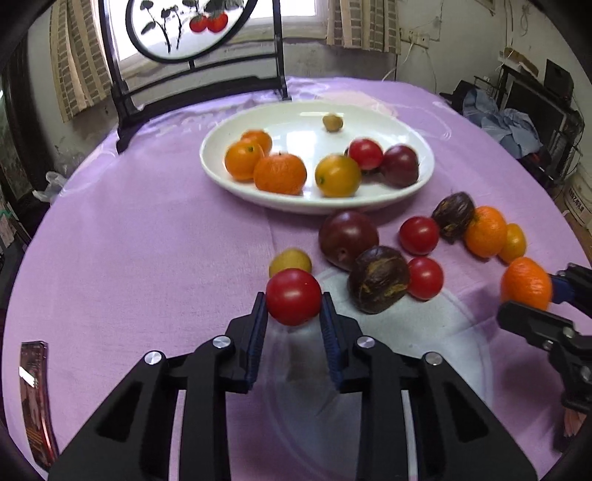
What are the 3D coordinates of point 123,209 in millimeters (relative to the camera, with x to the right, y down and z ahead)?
(-199, -40, 211)

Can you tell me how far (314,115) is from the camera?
11.87 inches

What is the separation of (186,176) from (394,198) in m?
0.221

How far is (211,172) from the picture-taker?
17.6 centimetres

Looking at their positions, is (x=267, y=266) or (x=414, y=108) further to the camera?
(x=414, y=108)

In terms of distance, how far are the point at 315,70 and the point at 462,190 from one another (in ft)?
3.211

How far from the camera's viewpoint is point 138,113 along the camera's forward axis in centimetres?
34.6

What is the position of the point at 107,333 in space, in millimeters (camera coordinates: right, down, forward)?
(-146, 71, 124)

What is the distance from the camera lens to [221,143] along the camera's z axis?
0.245m

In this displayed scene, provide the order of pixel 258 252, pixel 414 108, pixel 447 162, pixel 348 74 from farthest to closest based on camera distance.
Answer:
pixel 348 74 → pixel 414 108 → pixel 447 162 → pixel 258 252

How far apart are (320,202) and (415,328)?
10.5 cm

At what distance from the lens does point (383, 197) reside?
0.482 ft

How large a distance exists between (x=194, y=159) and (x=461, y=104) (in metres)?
1.183

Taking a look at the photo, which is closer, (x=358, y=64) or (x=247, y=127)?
(x=247, y=127)

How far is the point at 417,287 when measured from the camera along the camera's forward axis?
0.128 metres

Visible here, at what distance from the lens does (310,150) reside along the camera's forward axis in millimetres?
252

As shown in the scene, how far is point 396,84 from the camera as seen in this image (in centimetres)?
46.5
